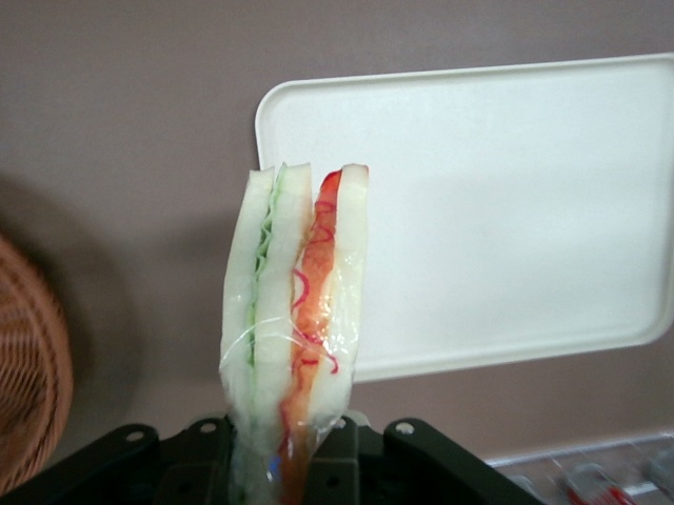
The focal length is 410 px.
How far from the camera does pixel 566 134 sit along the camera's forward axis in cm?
35.9

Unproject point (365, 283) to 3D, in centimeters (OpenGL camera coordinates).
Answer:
(2.4, -2.3, -37.4)

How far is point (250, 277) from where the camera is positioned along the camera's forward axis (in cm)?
12.8

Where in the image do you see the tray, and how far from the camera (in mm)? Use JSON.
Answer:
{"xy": [496, 211], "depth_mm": 370}

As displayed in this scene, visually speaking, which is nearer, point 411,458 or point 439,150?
point 411,458

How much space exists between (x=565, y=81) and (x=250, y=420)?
37.8 centimetres

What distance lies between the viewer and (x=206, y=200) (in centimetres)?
34.7

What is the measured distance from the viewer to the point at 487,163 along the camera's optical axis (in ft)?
1.177

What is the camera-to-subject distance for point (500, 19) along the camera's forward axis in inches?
13.14

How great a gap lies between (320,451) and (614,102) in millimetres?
402

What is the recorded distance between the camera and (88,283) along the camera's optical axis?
0.353 metres

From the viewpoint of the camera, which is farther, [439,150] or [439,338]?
[439,338]

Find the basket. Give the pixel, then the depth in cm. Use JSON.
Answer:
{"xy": [28, 368], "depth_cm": 35.2}

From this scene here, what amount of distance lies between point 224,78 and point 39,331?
9.42 inches

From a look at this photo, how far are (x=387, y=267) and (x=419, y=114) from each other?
13.6 centimetres

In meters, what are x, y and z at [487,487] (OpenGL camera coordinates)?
(0.032, -0.051, -0.090)

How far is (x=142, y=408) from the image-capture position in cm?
38.4

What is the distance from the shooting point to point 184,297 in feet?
1.195

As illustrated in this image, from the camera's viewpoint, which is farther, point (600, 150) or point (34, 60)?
point (600, 150)
